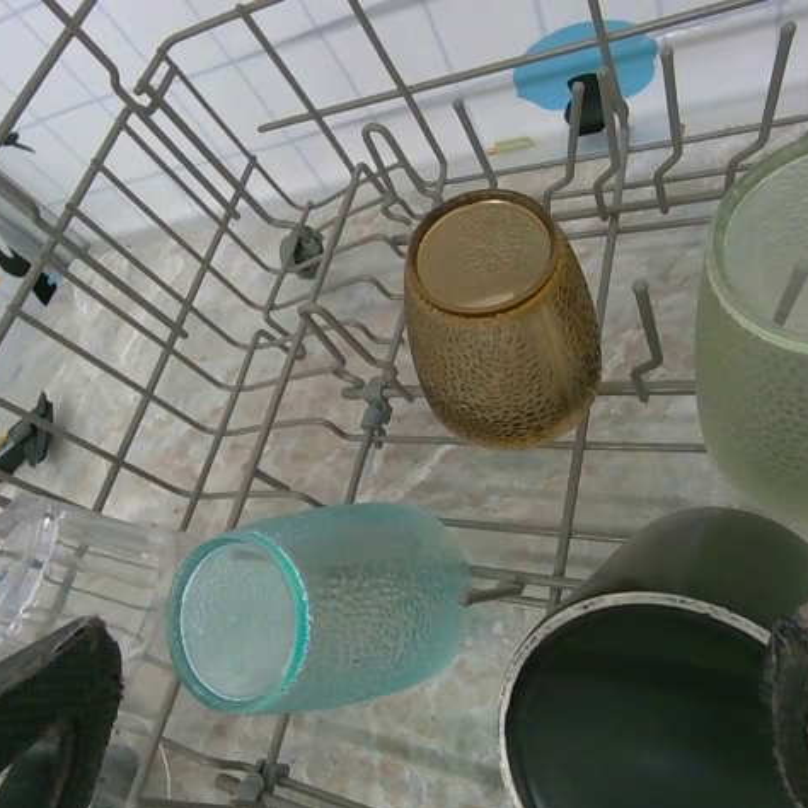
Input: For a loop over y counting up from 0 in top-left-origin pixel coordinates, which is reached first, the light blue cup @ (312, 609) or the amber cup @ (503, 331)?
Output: the amber cup
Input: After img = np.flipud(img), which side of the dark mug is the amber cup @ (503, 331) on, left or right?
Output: left
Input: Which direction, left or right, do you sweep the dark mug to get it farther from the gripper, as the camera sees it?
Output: right
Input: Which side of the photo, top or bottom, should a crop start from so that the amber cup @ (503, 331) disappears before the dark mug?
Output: top
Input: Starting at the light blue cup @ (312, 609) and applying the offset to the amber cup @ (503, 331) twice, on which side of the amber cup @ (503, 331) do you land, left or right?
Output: right
